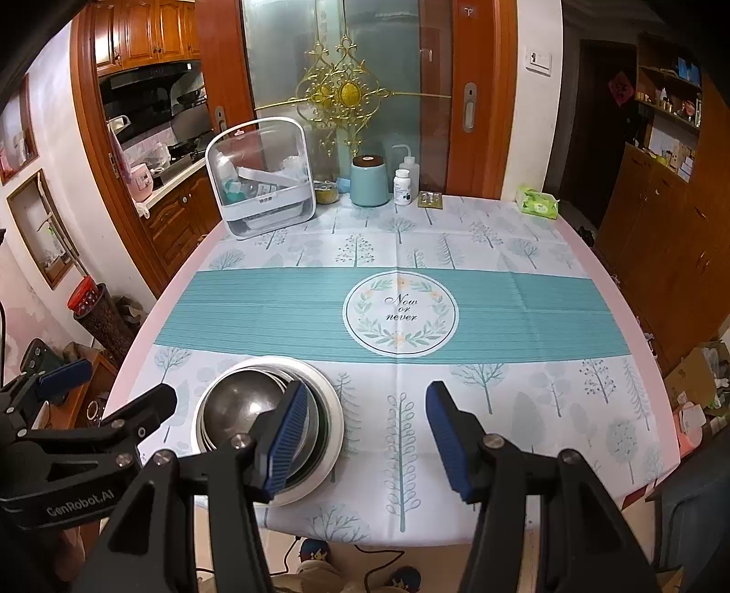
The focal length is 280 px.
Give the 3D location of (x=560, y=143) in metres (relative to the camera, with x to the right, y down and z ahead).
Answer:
(2.133, -1.883, 2.075)

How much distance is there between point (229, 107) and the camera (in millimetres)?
617

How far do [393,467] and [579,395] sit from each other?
0.316m

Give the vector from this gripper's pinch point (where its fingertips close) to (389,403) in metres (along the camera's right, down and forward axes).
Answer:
(0.030, 0.086, 0.236)

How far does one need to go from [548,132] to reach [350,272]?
768mm

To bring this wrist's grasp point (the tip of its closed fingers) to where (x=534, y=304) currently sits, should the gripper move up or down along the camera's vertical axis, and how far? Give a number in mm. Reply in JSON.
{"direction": "up", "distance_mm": 56}

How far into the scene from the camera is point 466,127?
0.649 metres

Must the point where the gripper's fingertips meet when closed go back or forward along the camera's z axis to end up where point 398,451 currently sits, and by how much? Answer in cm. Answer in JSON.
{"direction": "forward", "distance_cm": 19.0}

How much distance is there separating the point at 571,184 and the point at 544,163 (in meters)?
2.686

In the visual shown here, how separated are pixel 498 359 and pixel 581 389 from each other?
16.3 cm

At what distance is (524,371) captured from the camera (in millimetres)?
381

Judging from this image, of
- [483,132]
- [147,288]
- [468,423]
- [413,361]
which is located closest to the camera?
[468,423]

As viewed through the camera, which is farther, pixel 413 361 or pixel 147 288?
pixel 147 288

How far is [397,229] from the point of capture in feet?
2.165

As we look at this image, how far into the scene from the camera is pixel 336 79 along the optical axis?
583 millimetres

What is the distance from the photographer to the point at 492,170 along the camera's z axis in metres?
0.724

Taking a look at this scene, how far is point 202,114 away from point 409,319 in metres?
2.421

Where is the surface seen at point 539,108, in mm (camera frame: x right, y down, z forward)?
(517, -614, 537)

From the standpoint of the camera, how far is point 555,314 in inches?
17.83

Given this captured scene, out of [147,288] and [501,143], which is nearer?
[501,143]

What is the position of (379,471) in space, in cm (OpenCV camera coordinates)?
(1.6, 19.2, 30.3)

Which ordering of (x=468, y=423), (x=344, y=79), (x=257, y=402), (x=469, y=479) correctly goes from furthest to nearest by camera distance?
(x=344, y=79)
(x=257, y=402)
(x=468, y=423)
(x=469, y=479)

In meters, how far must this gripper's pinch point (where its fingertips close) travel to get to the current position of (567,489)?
0.097

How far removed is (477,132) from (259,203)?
0.652 m

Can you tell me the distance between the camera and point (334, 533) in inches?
9.79

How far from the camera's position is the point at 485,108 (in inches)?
23.20
